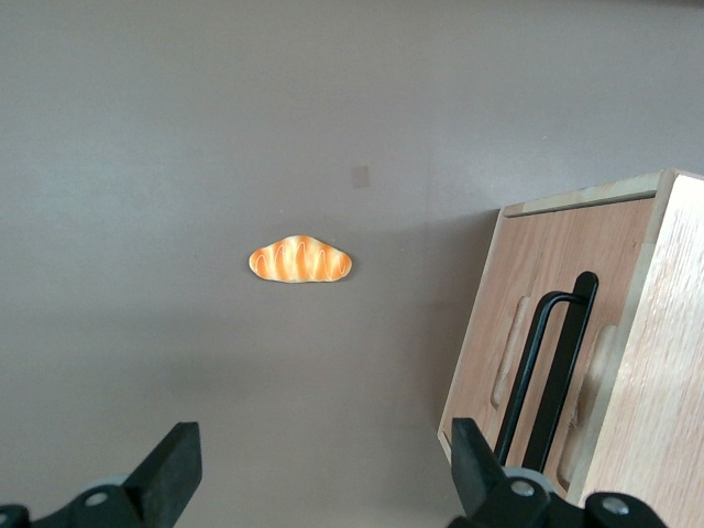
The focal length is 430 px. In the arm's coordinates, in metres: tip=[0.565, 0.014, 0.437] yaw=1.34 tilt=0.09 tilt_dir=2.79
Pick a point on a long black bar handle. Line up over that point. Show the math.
Long black bar handle: at (556, 369)
Spot straight below the gripper: (341, 284)
Gap right in the picture ≈ 0.179 m
Gap up in the picture ≈ -0.043 m
Picture right, in the arm's axes = (cos(yaw), sin(yaw)) = (cos(1.34), sin(1.34)) = (0.229, 0.973)
Picture up, in the arm's axes = (-sin(yaw), cos(yaw)) = (-0.973, 0.229)
Move = gap right × picture right + gap up × picture up = 0.179 × (0.229, 0.973) + (-0.043) × (-0.973, 0.229) = (0.083, 0.164) m
Goal = tip + move = (0.565, 0.014) + (0.083, 0.164) = (0.648, 0.178) m
Length of the move = √(0.083² + 0.164²) = 0.184 m
Lined up before moving (within 0.02 m)? 0.184 ≥ 0.02, so no
